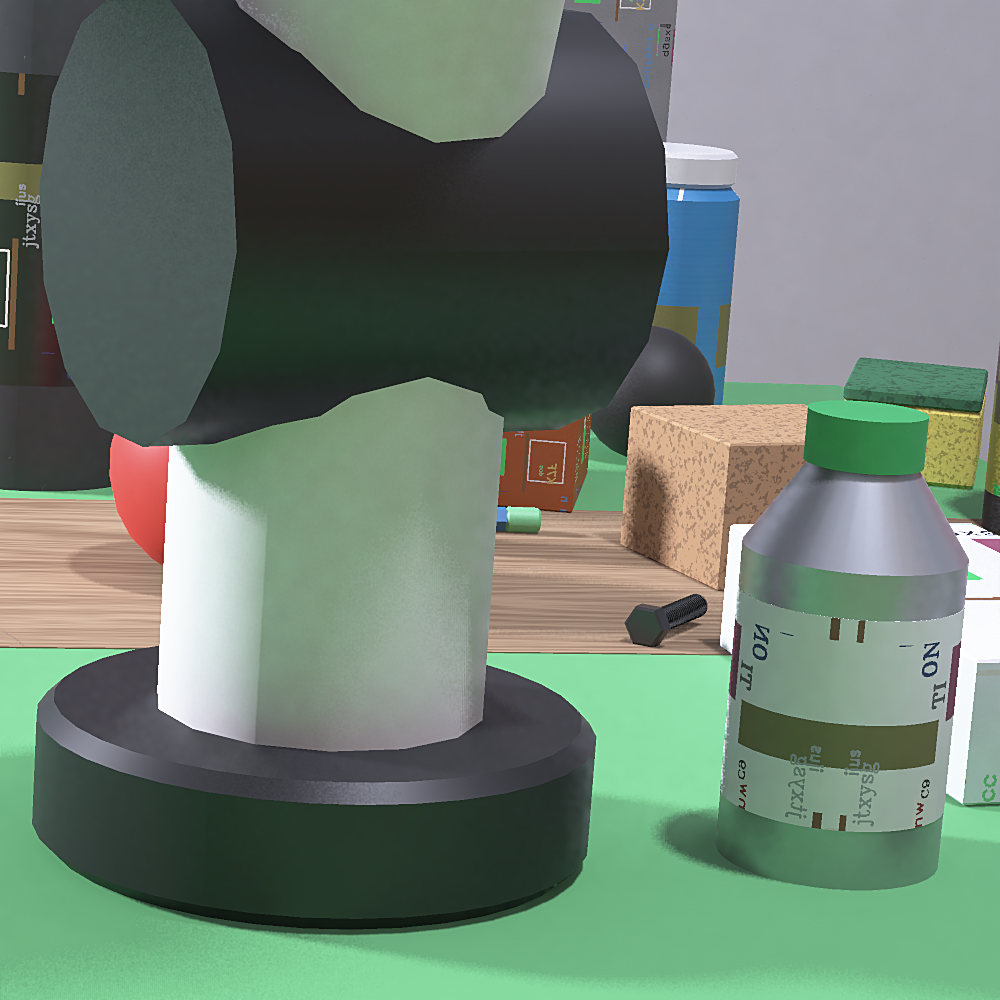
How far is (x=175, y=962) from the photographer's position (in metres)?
0.676

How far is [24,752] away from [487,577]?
0.507 feet

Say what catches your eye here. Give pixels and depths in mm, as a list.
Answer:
- bolt (663, 619): 982 mm

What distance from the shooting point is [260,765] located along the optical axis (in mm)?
706

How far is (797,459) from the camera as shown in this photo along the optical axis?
107.1cm

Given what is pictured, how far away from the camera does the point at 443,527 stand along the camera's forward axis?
2.370ft

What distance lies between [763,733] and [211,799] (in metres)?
0.145

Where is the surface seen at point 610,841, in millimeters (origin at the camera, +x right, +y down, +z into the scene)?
(28, 87, 783)

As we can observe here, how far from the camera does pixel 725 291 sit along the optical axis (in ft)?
4.474

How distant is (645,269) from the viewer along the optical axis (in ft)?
2.368

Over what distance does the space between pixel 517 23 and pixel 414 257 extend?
0.187ft

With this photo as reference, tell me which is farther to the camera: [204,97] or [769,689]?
[769,689]

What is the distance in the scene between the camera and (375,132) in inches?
26.87

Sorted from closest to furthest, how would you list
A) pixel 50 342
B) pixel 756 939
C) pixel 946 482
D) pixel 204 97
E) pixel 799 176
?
pixel 204 97
pixel 756 939
pixel 50 342
pixel 946 482
pixel 799 176

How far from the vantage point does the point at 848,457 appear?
0.751m

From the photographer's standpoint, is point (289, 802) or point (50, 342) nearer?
point (289, 802)

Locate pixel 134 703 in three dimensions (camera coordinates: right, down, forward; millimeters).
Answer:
(-89, 49, 749)

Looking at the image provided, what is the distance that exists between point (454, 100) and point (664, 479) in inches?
16.75
